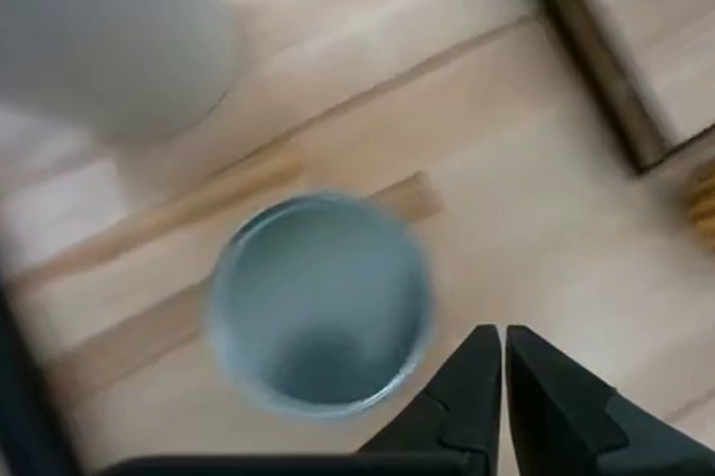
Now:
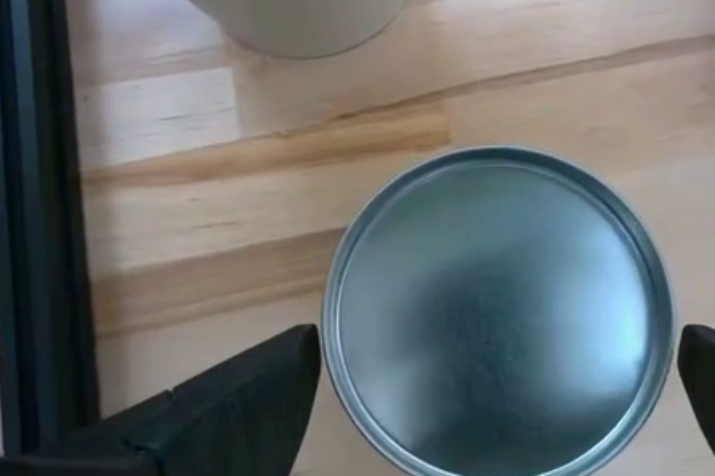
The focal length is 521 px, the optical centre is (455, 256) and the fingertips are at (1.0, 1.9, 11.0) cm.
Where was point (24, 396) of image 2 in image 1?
[19, 466]
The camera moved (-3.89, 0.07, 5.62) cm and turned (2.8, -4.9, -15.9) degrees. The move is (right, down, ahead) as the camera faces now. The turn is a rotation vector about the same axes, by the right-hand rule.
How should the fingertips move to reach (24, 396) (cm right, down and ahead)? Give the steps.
Same point in image 1: (19, 466)
Lens distortion: small
With the camera's turn undone = (19, 466) rotated by (-2.8, 4.9, 15.9) degrees = (43, 364)
Parallax in y = 364 − 396 = -32 px
Pixels from centre = 364 − 256 = 108 px
Depth = (focal length × move down − pixels from centre × move ahead) / parallax = (521 × 0.07 − 108 × 5.62) / (-32) = (36.47 − 606.96) / (-32) = -570.49 / (-32) = 17.8 cm
Right of the camera ≈ -14.9 cm
Down from the camera ≈ 4.8 cm
Offset = (right, down, depth) − fingertips = (-14.9, 4.8, 17.8) − (1.0, 1.9, 11.0) = (-15.9, 2.9, 6.8) cm
If I closed now, would that point be between the fingertips? no
